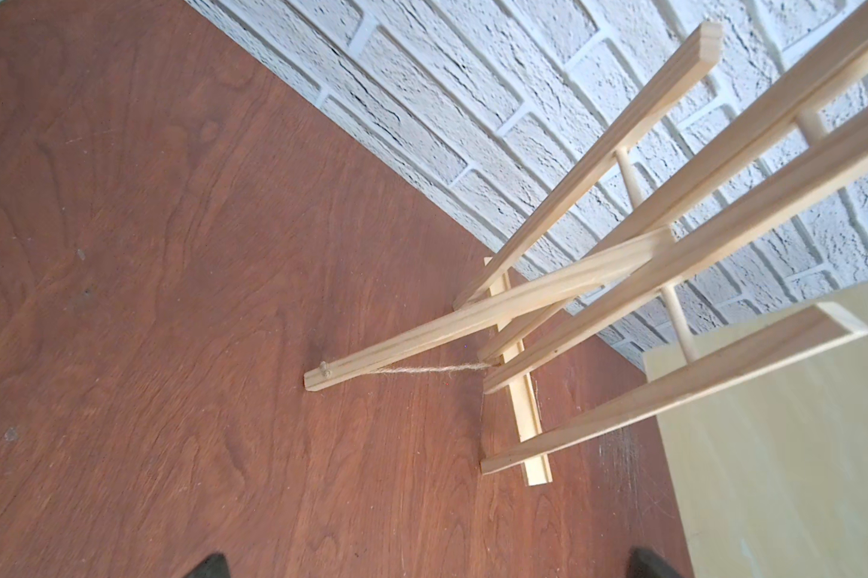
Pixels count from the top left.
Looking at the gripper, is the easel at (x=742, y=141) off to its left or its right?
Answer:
right
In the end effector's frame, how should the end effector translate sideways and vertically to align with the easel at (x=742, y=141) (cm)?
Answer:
15.7 cm to the right, 7.7 cm up
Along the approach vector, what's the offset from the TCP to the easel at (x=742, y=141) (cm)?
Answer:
~16.1 cm
